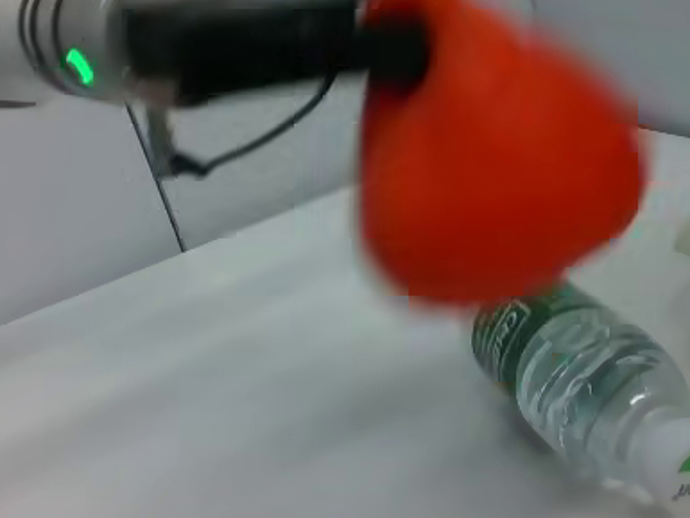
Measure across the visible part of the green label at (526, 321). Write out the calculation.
Physical span ≈ 5.3 cm
Edge pixels: (482, 366), (564, 284)
Apparent span = √((564 − 482)² + (366 − 284)²) = 116 px
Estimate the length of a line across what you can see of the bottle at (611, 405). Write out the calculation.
Physical span ≈ 5.7 cm
Edge pixels: (561, 454), (665, 353)
Apparent span = √((665 − 561)² + (454 − 353)²) = 145 px
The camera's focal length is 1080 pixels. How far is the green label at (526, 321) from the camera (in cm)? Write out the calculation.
Depth = focal length × physical span / apparent span = 1080 × 5.3 / 116 = 49.3 cm
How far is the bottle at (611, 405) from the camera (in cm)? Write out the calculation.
Depth = focal length × physical span / apparent span = 1080 × 5.7 / 145 = 42.5 cm
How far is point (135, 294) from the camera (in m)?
0.82
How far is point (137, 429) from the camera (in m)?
0.60
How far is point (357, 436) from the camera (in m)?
0.53
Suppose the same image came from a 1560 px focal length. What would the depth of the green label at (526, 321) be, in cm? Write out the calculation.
Depth = focal length × physical span / apparent span = 1560 × 5.3 / 116 = 71.3 cm
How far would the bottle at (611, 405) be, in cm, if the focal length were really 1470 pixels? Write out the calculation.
Depth = focal length × physical span / apparent span = 1470 × 5.7 / 145 = 57.8 cm
